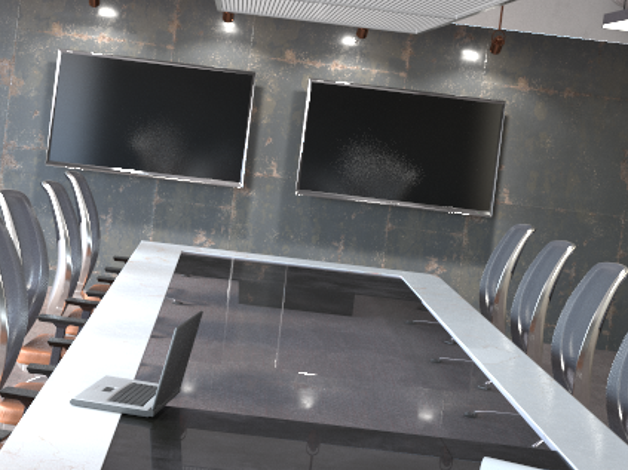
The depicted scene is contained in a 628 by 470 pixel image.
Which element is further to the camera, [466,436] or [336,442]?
[466,436]

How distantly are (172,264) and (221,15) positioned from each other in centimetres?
381

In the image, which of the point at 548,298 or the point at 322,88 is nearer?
the point at 548,298

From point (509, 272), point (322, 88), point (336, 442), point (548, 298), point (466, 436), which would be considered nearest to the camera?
point (336, 442)

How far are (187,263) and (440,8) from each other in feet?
6.80

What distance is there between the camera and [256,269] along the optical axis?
7705 mm

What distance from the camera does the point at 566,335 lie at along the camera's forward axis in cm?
630

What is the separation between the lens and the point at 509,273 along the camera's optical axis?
788cm

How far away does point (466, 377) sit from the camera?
17.2ft

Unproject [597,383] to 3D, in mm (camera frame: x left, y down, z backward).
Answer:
(-2017, 1051, -9626)

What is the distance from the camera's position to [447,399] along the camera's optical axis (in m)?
4.77

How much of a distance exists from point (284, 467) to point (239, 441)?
0.83 ft

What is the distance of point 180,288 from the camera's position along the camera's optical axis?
6590mm

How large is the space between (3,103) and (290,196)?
2480 mm

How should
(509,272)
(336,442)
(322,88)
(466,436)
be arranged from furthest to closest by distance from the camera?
(322,88), (509,272), (466,436), (336,442)

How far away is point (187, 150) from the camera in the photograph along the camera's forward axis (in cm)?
1066

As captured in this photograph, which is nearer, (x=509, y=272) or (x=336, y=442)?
(x=336, y=442)

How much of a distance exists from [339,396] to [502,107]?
21.4ft

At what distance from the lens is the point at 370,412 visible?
14.4 ft

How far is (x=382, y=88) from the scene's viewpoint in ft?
35.1

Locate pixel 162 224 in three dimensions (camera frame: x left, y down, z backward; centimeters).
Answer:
(125, -9, -1083)

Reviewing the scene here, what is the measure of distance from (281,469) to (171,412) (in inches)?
22.8

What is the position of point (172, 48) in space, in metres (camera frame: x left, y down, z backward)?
(1.16, -1.53, -10.69)
